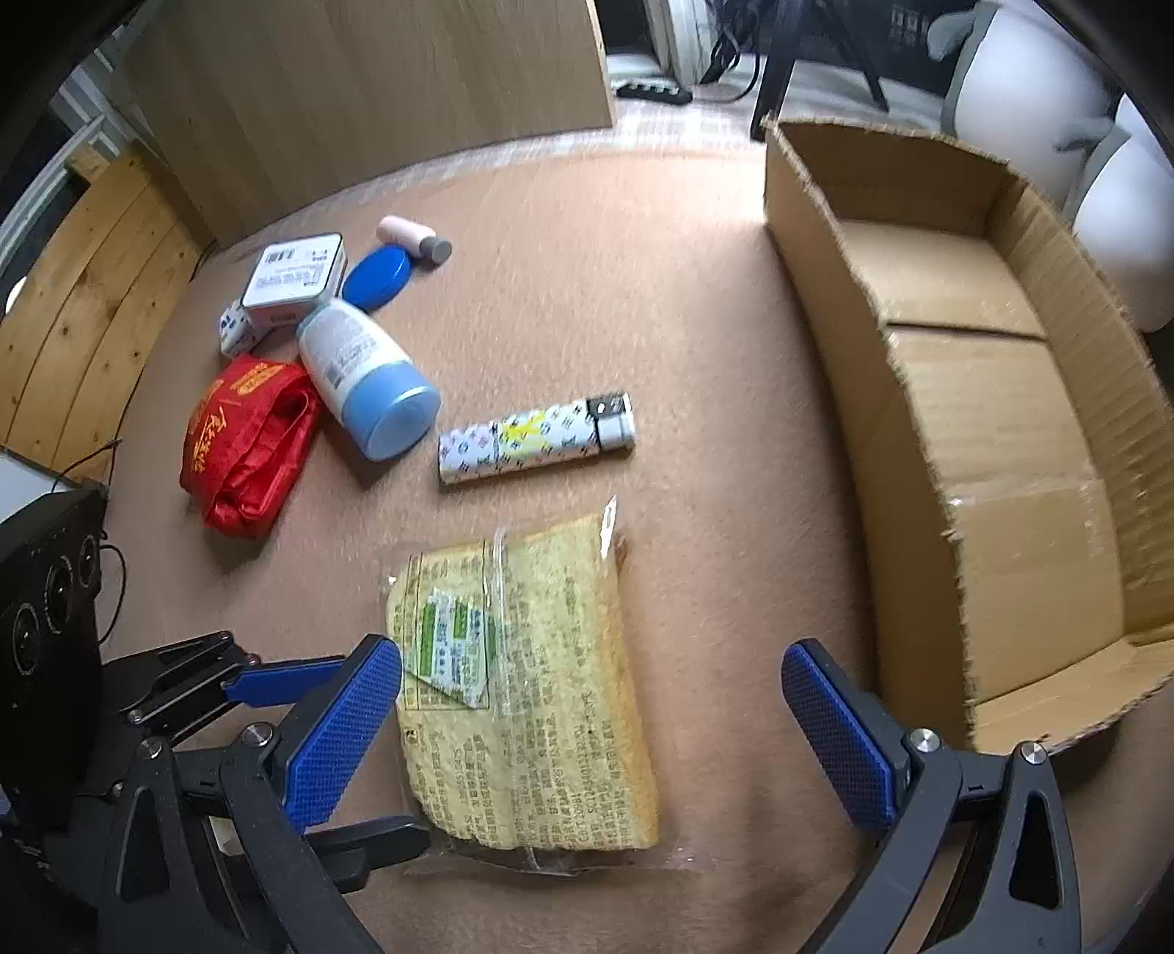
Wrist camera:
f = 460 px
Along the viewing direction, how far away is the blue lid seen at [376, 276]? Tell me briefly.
Approximately 234 mm.
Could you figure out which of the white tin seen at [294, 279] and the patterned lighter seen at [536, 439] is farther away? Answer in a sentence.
I'd go with the white tin.
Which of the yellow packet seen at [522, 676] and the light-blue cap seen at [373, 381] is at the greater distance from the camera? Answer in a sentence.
The light-blue cap is more distant.
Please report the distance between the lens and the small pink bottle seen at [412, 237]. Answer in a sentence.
It's about 232 mm away.
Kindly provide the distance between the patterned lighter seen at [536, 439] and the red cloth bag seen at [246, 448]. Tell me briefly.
Estimated: 157 mm.
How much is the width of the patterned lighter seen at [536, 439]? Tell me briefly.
Close to 24 mm.
